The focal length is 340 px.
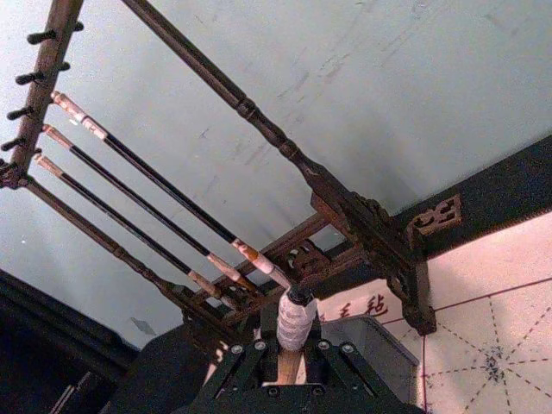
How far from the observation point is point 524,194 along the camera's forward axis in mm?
263

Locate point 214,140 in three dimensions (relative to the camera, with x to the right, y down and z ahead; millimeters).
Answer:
(-70, -79, 398)

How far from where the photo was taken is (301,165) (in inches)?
9.65

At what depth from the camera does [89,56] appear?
371mm

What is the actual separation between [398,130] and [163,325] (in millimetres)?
698

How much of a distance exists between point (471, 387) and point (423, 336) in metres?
0.052

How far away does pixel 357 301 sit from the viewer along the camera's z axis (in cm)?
33.0

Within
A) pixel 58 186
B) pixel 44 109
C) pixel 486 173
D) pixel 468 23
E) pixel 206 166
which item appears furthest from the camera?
pixel 58 186

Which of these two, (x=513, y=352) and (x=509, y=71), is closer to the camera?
(x=513, y=352)

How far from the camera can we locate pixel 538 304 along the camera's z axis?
0.661 ft

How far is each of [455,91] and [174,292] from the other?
0.354 meters

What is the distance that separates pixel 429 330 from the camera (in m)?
0.245

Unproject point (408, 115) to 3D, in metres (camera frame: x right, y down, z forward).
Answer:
(0.125, -0.086, 0.315)

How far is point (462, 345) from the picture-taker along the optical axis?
22.1 cm

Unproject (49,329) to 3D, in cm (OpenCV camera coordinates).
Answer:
(-55.9, 30.4, 83.8)

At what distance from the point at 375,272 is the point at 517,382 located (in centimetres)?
16.4

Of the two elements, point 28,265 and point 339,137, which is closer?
point 339,137

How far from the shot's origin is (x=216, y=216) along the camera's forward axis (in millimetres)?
484

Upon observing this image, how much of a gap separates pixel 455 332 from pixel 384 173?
0.179m

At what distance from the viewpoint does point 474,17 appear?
0.833ft

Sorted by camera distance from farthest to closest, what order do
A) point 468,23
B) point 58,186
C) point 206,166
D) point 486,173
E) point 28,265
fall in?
point 28,265, point 58,186, point 206,166, point 486,173, point 468,23

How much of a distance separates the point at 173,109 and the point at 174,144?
4.8 centimetres

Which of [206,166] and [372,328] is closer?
[372,328]
